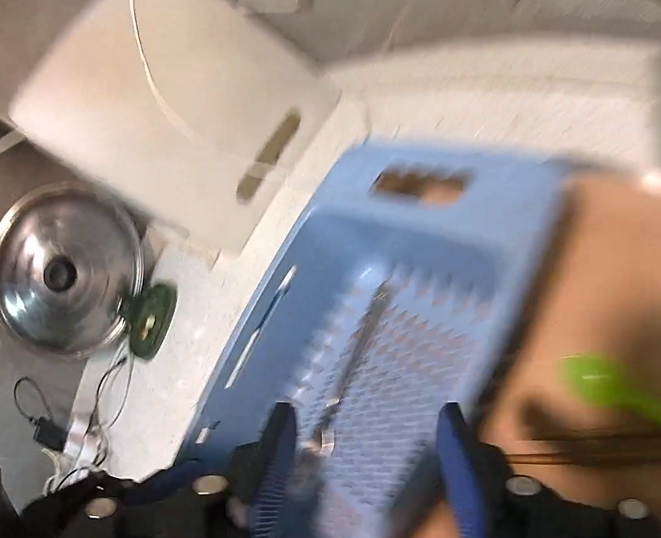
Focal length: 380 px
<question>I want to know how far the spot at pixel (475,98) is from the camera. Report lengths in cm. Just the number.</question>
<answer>35.5</answer>
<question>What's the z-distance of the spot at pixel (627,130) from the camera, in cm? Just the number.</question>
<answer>22.8</answer>
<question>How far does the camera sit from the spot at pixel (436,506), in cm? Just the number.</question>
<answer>17.9</answer>
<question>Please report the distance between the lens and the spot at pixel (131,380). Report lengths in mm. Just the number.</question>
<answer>550</answer>
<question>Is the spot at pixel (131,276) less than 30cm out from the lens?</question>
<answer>nope</answer>
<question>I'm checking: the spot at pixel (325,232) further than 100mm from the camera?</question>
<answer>yep</answer>
